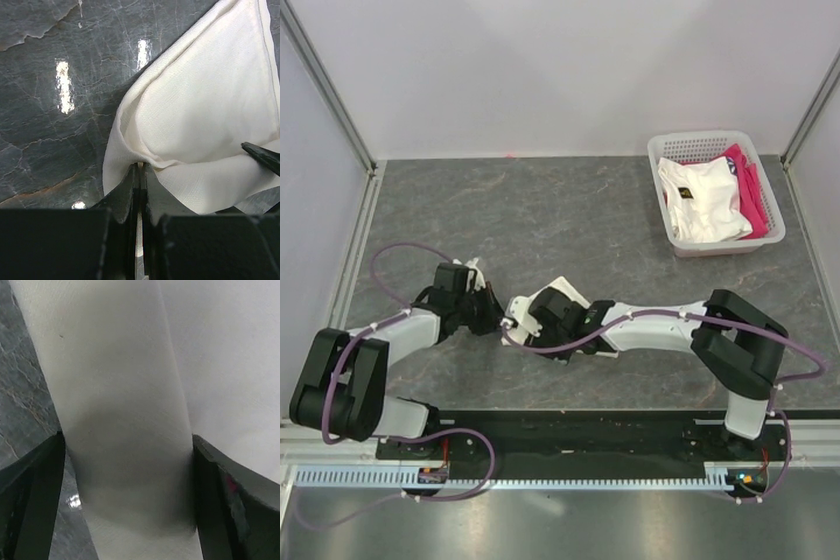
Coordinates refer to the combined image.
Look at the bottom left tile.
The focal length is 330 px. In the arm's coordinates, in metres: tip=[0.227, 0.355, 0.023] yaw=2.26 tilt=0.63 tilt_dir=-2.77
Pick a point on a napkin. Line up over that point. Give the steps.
Napkin: at (257, 320)
Where the gripper would land: (123, 443)
Gap right in the picture ≈ 0.067 m
Gap up in the picture ≈ 0.053 m
Picture right, in the arm's axes = (cos(yaw), sin(yaw)) = (cos(2.26), sin(2.26)) = (-0.636, 0.772)
Picture up, in the arm's axes = (-sin(yaw), cos(yaw)) = (-0.772, -0.636)
Move = gap right × picture right + gap up × picture up = 0.067 × (-0.636, 0.772) + 0.053 × (-0.772, -0.636) = (-0.084, 0.018) m
Goal = tip + move = (0.227, 0.355) + (-0.084, 0.018) = (0.143, 0.373) m
Length of the move = √((-0.084)² + 0.018²) = 0.086 m
Already lined up (within 0.02 m)? 0.086 ≥ 0.02, so no
